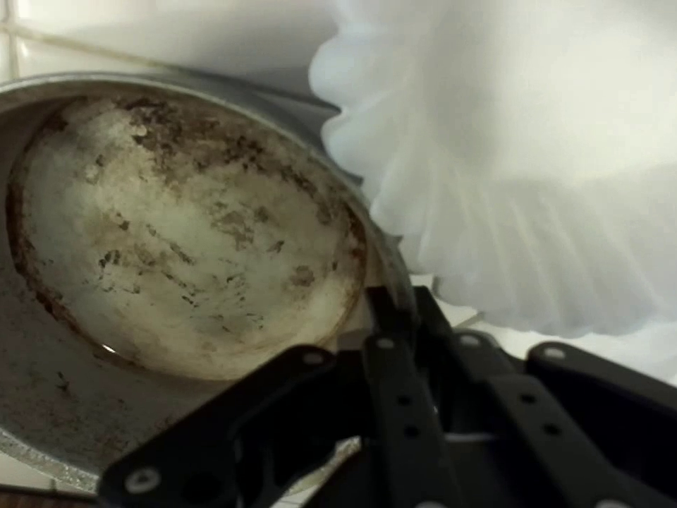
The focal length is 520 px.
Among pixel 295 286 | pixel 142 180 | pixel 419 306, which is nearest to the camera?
pixel 419 306

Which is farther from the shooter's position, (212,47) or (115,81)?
(212,47)

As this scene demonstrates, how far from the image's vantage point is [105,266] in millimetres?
198

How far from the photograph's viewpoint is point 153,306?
20.9 centimetres

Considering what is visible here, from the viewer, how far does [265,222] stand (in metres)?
0.187

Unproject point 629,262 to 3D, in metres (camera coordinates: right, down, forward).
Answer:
(0.105, 0.003, 0.195)

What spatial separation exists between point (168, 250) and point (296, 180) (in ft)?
0.191

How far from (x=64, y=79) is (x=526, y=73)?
0.438 feet

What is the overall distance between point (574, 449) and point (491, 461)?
0.045 ft

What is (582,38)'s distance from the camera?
16.2cm

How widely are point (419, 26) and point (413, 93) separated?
0.78 inches

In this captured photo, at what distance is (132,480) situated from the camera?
8.3 centimetres

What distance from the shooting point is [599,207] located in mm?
188

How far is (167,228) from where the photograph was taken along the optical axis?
0.616 ft

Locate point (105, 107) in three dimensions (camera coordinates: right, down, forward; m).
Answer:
(-0.076, -0.048, 0.165)

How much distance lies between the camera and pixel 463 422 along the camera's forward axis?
11.5 centimetres

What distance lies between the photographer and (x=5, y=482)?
11.28 inches

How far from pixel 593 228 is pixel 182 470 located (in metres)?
0.165

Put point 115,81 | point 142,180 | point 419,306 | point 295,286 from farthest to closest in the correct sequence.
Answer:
1. point 295,286
2. point 142,180
3. point 419,306
4. point 115,81

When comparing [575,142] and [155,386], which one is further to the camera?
[155,386]

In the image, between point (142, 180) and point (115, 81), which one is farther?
point (142, 180)

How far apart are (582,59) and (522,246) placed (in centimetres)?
6.6

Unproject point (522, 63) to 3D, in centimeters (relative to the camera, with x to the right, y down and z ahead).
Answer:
(5.7, -5.9, 16.6)
